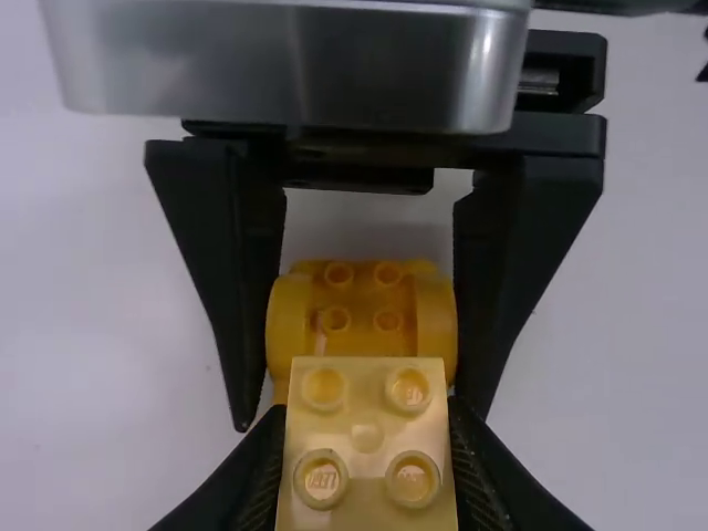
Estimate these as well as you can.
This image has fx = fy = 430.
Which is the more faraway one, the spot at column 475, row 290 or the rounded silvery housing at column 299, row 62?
spot at column 475, row 290

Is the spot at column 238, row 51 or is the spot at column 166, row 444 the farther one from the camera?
spot at column 166, row 444

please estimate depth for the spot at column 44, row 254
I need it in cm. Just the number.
17.4

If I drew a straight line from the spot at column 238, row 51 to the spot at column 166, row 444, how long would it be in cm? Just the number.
12.9

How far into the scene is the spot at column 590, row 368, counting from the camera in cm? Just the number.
14.8

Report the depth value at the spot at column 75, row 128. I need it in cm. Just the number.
20.9

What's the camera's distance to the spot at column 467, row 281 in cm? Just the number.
12.7

